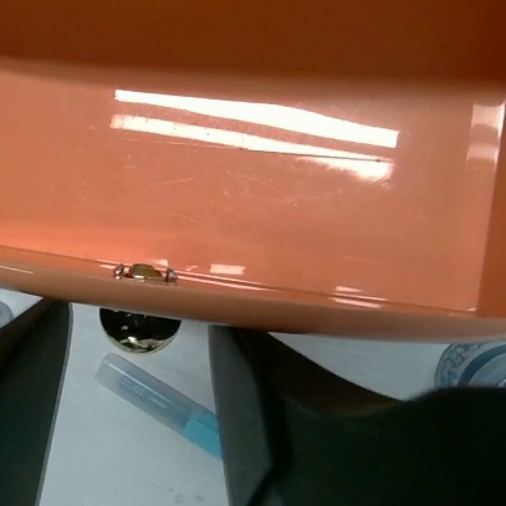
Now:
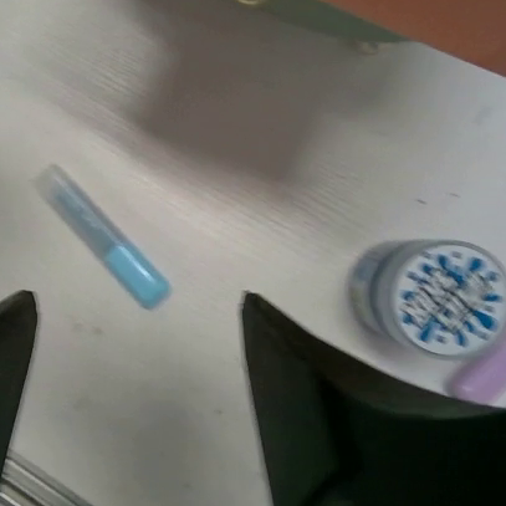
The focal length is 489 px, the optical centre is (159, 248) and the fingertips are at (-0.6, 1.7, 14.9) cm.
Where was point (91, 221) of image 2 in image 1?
[159, 402]
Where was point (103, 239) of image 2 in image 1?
[176, 415]
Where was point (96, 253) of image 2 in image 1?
[173, 429]
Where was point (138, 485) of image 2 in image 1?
out of view
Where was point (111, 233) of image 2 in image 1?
[181, 407]
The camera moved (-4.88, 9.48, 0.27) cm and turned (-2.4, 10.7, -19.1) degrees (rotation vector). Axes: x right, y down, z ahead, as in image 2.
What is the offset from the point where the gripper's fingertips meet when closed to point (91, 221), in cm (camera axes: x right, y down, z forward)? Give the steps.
Match in image 1: (159, 402)
Lens distortion: small
With the camera's turn undone = (159, 402) rotated by (2.4, -10.7, 19.1) degrees = (21, 360)
Parallax in y = 360 − 221 = 139 px
Pixels from centre = 360 − 248 = 112 px
Depth = (focal length × move down − pixels from centre × move ahead) ÷ parallax = (489 × 9.48 − 112 × 0.27) ÷ 139 = (4635.72 − 30.24) ÷ 139 = 4605.48 ÷ 139 = 33.1 cm
Right of the camera = (x − centre x) × depth ÷ focal length = (91 − 159) × 33.1 ÷ 489 = -4.6 cm
Down from the camera = (y − centre y) × depth ÷ focal length = (221 − 248) × 33.1 ÷ 489 = -1.8 cm
From the fingertips = (right, down, depth) − fingertips = (-4.6, -1.8, 33.1) − (-0.6, 1.7, 14.9) = (-4.0, -3.5, 18.2) cm
Between the fingers? no
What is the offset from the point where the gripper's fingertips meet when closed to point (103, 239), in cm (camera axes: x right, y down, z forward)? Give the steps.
Match in image 1: (176, 415)
Lens distortion: small
With the camera's turn undone = (176, 415) rotated by (2.4, -10.7, 19.1) degrees = (33, 377)
Parallax in y = 377 − 239 = 138 px
Pixels from centre = 377 − 248 = 129 px
Depth = (focal length × move down − pixels from centre × move ahead) ÷ parallax = (489 × 9.48 − 129 × 0.27) ÷ 138 = (4635.72 − 34.83) ÷ 138 = 4600.89 ÷ 138 = 33.3 cm
Right of the camera = (x − centre x) × depth ÷ focal length = (103 − 159) × 33.3 ÷ 489 = -3.8 cm
Down from the camera = (y − centre y) × depth ÷ focal length = (239 − 248) × 33.3 ÷ 489 = -0.6 cm
From the fingertips = (right, down, depth) − fingertips = (-3.8, -0.6, 33.3) − (-0.6, 1.7, 14.9) = (-3.2, -2.3, 18.4) cm
Between the fingers? no
